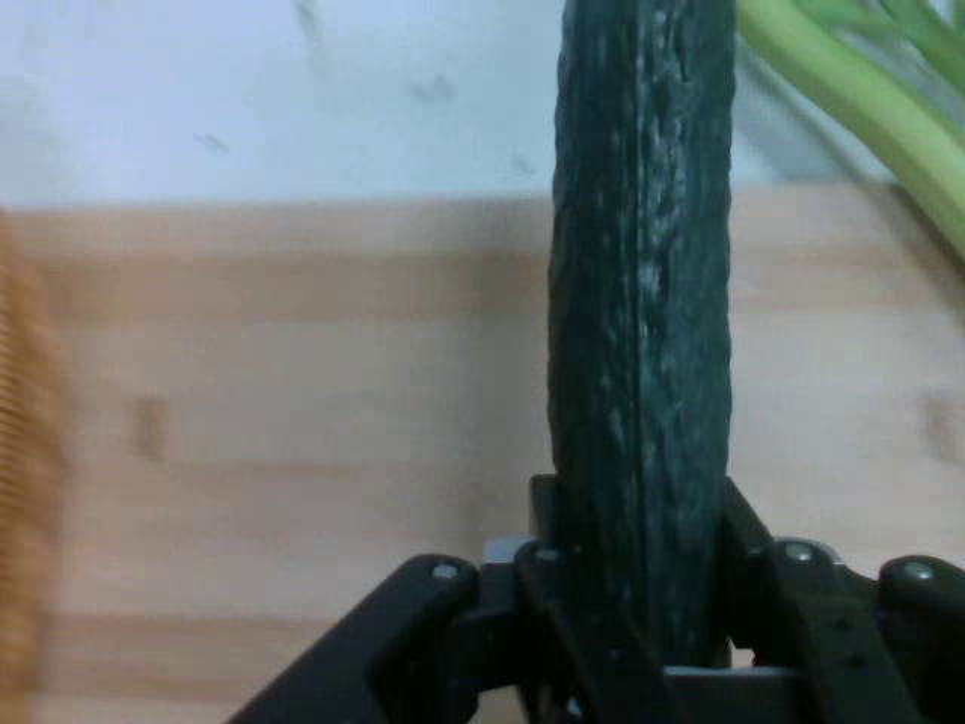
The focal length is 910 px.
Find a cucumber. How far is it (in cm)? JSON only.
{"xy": [643, 347], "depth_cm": 14.9}
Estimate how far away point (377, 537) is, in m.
0.282
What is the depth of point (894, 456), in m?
0.272
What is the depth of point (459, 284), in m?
0.299
